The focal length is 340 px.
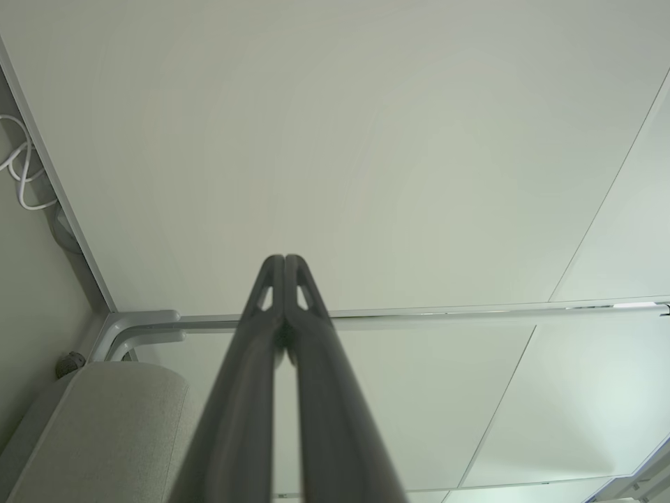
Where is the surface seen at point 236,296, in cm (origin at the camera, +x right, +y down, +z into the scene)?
(-24.8, 11.5, 85.0)

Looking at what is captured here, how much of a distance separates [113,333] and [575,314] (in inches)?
49.04

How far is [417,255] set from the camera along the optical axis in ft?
2.759

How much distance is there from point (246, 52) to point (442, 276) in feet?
2.187

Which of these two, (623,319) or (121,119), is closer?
(121,119)

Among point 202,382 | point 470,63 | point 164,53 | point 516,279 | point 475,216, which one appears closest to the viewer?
point 164,53

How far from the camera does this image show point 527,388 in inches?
45.73

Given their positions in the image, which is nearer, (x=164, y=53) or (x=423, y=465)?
(x=164, y=53)

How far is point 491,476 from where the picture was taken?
1.514 metres

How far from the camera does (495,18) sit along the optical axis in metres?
0.581

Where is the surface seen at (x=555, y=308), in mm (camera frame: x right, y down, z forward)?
(591, 152, 983)

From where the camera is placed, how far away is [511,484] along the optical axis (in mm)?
1580

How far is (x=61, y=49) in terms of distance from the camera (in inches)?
19.82

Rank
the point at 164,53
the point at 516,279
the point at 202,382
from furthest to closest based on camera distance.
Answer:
the point at 202,382 → the point at 516,279 → the point at 164,53

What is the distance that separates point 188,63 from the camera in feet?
1.801

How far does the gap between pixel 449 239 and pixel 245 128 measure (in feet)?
1.704

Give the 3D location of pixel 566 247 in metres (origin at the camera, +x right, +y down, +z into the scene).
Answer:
(0.556, -0.010, 0.880)

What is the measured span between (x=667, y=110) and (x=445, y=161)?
44.7cm

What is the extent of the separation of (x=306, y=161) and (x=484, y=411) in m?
1.067

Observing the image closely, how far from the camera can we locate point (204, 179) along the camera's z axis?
66.8cm

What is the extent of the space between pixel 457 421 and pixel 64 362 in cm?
121.9

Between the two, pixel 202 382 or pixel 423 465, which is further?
pixel 423 465

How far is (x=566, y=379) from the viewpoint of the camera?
1.153 m
